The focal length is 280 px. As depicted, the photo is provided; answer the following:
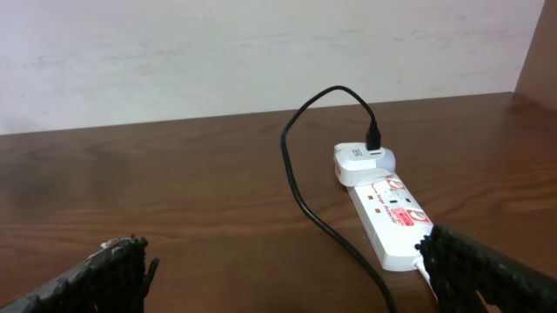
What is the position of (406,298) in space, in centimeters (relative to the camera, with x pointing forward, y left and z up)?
(24.0, -11.1, -12.3)

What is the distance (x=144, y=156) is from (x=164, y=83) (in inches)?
6.71

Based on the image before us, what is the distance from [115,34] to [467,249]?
61.5cm

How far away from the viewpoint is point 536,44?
1.822 feet

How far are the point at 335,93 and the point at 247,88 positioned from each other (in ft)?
0.612

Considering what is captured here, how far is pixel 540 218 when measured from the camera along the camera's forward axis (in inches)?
12.14

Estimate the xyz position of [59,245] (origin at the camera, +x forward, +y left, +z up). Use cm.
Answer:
(32.6, 25.3, -10.6)

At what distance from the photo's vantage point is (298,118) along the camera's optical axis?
0.574 meters

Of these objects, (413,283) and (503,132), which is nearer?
(413,283)

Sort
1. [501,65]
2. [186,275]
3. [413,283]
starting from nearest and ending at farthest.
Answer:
[413,283] < [186,275] < [501,65]

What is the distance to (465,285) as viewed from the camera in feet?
0.231

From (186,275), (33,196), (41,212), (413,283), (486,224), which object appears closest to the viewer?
(413,283)

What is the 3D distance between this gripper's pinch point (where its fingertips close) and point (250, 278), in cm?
19.7

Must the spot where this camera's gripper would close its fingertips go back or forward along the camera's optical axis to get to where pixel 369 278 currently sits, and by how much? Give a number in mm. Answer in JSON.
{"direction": "forward", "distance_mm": 166}

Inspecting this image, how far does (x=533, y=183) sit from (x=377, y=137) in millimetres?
208

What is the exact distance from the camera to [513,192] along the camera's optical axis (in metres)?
0.346

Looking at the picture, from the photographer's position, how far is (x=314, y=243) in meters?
0.303

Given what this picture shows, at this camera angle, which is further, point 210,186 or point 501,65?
point 501,65

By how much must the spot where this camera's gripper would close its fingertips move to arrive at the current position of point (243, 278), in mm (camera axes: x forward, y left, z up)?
(177, 31, -84)

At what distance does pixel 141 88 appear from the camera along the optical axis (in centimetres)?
57.2

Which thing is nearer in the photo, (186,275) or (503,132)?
(186,275)

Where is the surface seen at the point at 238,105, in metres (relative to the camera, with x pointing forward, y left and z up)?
(0.604, 0.079, 0.106)

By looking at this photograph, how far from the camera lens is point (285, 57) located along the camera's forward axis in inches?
21.95

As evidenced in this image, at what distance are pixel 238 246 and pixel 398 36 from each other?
1.620ft

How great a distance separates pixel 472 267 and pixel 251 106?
56.1 centimetres

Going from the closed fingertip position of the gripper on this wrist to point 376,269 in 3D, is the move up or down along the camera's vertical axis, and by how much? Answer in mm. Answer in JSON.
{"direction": "down", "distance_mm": 74}

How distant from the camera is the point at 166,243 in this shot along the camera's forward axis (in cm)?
31.8
